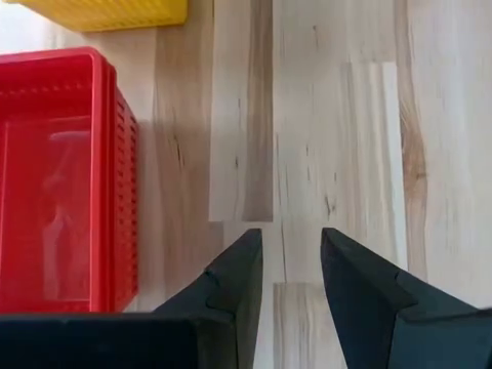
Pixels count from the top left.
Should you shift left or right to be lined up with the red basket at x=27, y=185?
left

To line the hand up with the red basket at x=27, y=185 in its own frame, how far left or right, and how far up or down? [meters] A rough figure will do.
left 0.18 metres and down 0.02 metres

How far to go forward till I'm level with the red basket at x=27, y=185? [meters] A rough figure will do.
0.12 metres

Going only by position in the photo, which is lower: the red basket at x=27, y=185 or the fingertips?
the fingertips

